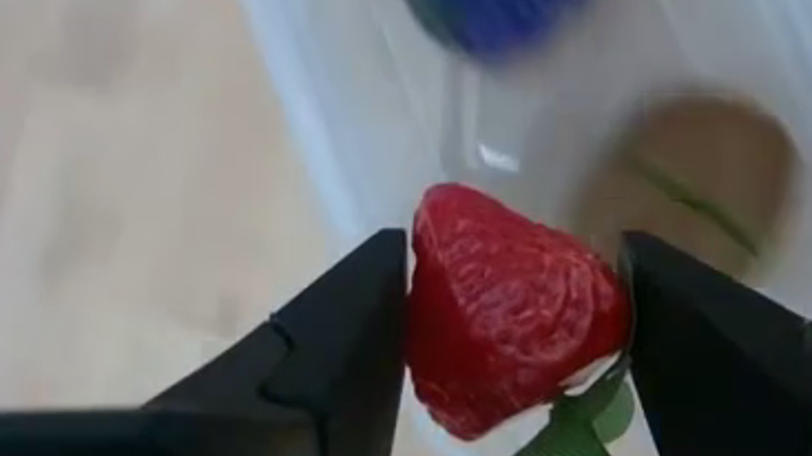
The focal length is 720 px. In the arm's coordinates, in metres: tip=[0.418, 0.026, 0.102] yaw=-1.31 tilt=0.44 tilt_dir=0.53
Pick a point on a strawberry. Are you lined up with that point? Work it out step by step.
Strawberry: at (503, 306)
Where the gripper would land: (521, 268)
Error right in the picture ≈ -0.002 m
Error up in the picture ≈ -0.003 m
Picture right, in the arm's axes = (cos(yaw), sin(yaw)) = (cos(-1.31), sin(-1.31)) = (0.258, -0.966)
Picture up, in the arm's axes = (-sin(yaw), cos(yaw)) = (0.966, 0.258)
Move = error right × picture right + error up × picture up = -0.002 × (0.258, -0.966) + (-0.003) × (0.966, 0.258) = (-0.003, 0.001) m
New position = tip + move = (0.418, 0.026) + (-0.003, 0.001) = (0.415, 0.027) m
Length of the move = √((-0.003)² + 0.001²) = 0.003 m
Lined up (within 0.02 m)? 0.003 < 0.02, so yes
